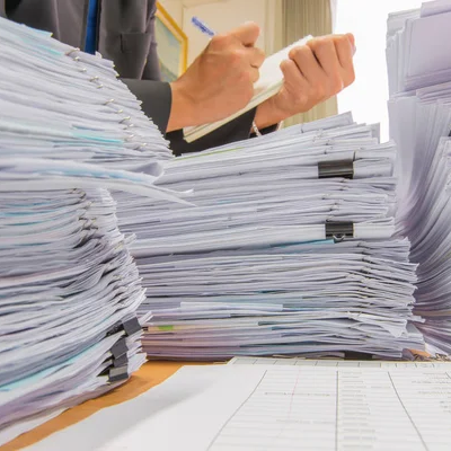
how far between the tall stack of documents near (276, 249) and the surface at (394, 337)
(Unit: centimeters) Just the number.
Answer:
14.3
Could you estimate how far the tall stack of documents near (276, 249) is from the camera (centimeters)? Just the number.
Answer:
66.4
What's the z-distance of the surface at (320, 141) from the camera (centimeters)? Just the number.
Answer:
66.3
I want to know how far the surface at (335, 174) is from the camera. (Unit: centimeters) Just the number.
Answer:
65.2
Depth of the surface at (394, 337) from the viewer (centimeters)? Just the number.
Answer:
62.1
